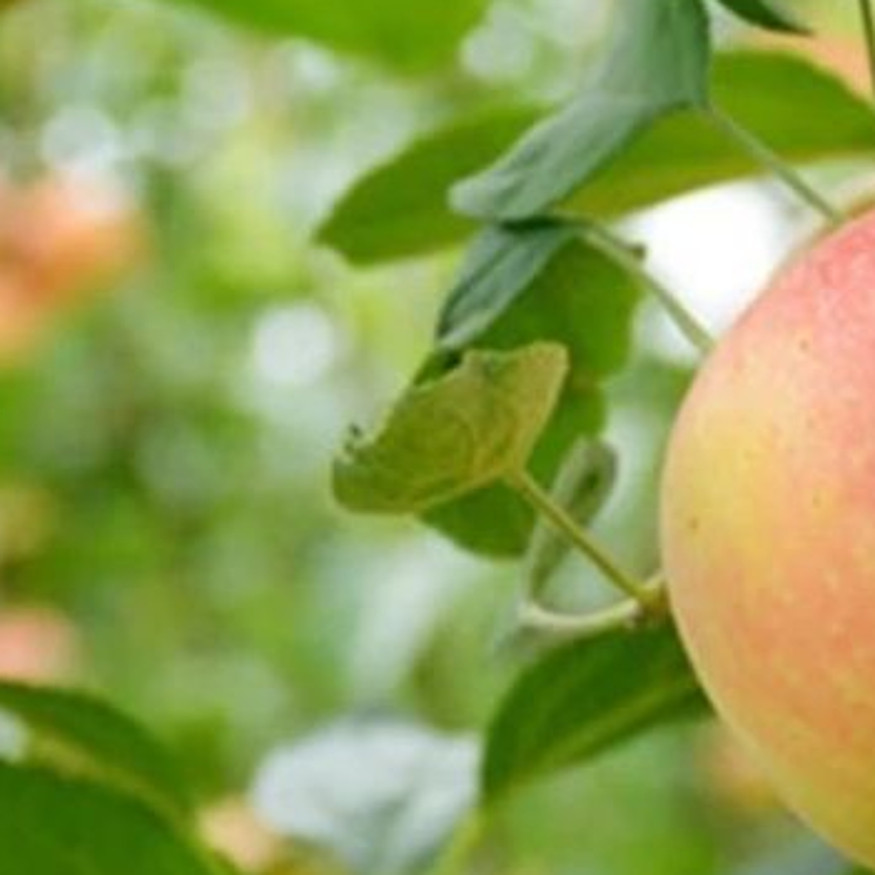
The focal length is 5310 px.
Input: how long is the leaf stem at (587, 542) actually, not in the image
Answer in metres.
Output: About 0.020 m.
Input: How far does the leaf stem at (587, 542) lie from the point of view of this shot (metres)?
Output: About 0.546 m.
